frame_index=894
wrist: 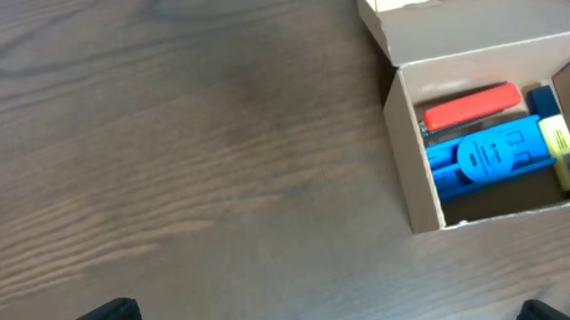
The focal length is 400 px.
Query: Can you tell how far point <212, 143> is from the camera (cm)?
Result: About 43.2cm.
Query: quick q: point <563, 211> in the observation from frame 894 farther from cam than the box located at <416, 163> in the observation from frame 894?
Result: Yes.
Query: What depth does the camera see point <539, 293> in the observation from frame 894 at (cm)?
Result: About 36.2cm.
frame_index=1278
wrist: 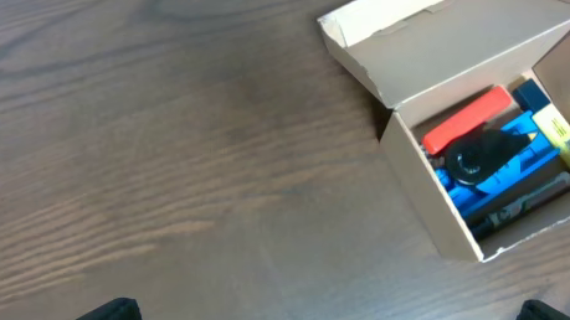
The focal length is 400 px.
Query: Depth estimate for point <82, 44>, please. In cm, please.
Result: About 47.5cm.
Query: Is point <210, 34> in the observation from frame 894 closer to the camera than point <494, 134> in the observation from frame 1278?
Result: No.
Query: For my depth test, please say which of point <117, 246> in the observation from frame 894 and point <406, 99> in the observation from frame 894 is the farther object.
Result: Point <117, 246> in the observation from frame 894.
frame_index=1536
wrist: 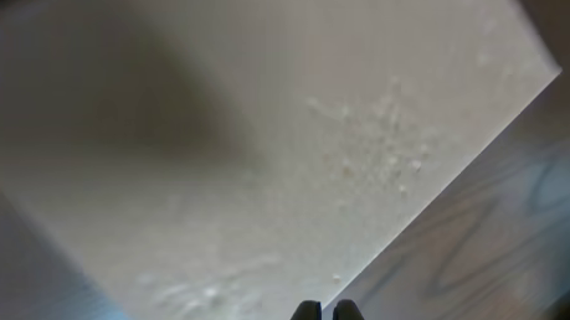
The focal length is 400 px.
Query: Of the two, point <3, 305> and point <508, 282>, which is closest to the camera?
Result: Point <3, 305>.
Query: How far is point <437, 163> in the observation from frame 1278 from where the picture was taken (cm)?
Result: About 37.6cm.
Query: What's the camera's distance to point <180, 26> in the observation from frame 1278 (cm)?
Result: About 46.8cm.
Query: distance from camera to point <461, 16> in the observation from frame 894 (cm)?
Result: About 38.0cm.
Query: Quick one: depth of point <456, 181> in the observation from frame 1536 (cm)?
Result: About 33.4cm.
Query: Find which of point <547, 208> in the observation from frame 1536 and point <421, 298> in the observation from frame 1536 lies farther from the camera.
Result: Point <547, 208> in the observation from frame 1536.
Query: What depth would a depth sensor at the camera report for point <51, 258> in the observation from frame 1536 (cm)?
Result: About 22.8cm.
